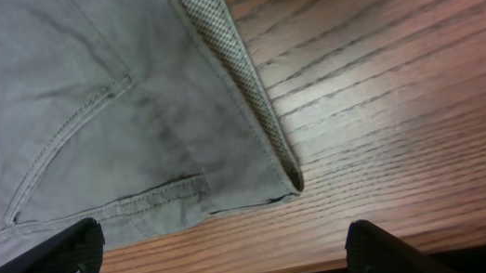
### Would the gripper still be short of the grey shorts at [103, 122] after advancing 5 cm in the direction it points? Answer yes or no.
Yes

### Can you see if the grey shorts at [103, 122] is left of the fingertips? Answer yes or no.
Yes

